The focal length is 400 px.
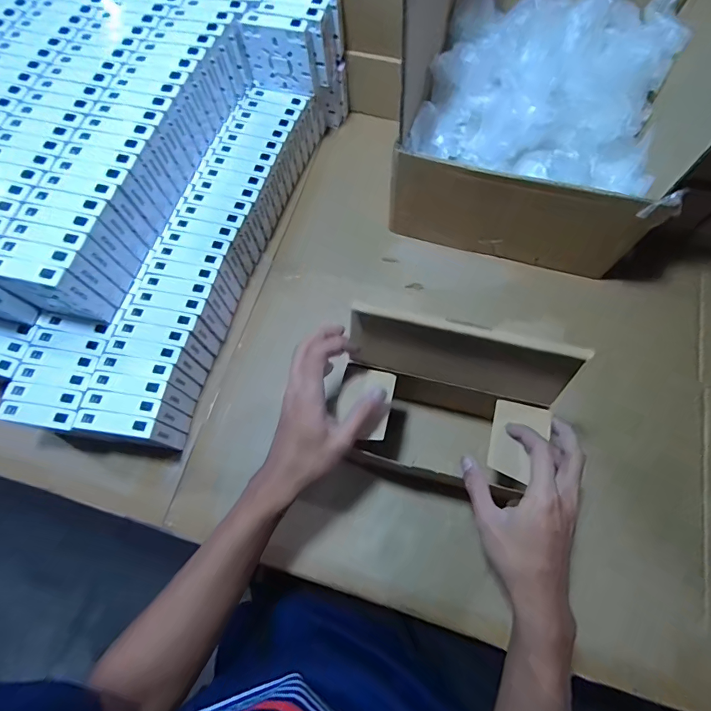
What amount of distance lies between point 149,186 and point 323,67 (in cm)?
29.4

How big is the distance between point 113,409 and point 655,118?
718 mm

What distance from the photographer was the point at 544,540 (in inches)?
13.18

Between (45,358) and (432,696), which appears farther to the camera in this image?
(45,358)

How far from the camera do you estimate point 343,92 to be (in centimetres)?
62.5

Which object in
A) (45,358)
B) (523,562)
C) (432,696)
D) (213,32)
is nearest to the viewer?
(523,562)

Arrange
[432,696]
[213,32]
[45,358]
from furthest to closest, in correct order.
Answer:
[213,32] → [45,358] → [432,696]

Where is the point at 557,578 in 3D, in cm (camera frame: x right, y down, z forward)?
(16.4, 18.2, 32.8)

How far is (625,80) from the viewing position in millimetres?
470

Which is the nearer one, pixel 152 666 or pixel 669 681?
pixel 152 666

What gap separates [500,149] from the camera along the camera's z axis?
17.55 inches

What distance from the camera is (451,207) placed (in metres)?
0.529

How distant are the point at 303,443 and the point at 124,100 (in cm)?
45.2

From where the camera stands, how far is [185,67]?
482mm

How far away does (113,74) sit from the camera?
1.585 ft

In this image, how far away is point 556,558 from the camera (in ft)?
1.092

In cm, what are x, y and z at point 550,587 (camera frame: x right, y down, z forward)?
(15.7, 18.7, 32.4)

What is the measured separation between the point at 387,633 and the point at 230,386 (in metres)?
0.340

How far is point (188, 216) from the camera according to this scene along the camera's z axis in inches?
20.35

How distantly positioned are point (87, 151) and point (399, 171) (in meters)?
0.351

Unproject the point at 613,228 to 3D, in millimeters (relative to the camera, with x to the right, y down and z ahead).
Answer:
(332, -163, 518)

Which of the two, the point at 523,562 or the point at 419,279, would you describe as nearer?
the point at 523,562

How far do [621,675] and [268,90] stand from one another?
0.828 m
